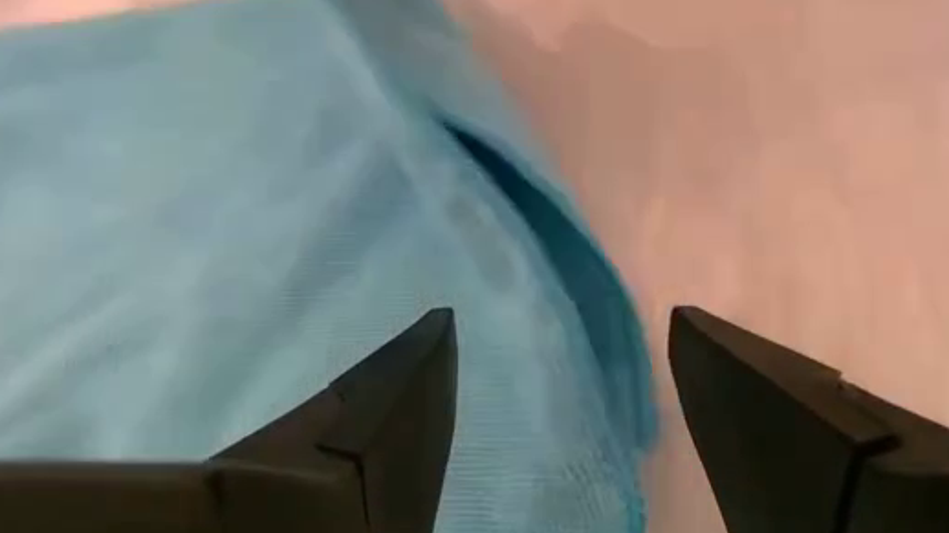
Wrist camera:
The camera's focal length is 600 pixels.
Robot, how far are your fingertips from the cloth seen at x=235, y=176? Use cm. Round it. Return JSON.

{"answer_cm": 15}

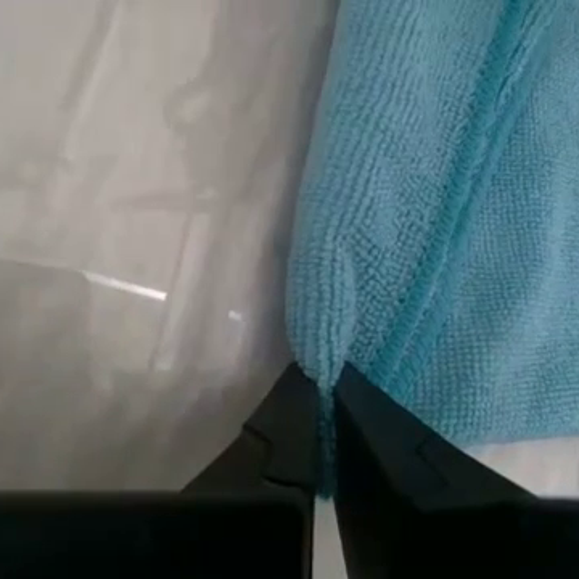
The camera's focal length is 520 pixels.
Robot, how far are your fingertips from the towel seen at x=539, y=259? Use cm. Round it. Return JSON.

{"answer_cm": 7}

